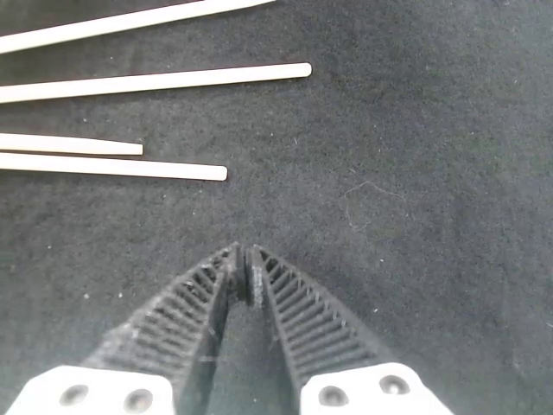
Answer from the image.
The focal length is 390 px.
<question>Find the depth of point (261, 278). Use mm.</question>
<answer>Approximately 118 millimetres.</answer>
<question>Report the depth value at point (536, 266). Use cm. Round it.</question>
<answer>Estimated at 18 centimetres.</answer>
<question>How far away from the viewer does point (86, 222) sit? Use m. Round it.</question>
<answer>Roughly 0.15 metres from the viewpoint.</answer>
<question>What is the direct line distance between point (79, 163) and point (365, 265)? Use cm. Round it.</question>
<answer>It comes to 12 centimetres.</answer>
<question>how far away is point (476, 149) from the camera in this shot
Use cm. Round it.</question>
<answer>Its depth is about 19 centimetres.</answer>
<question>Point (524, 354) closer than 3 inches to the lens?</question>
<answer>no</answer>
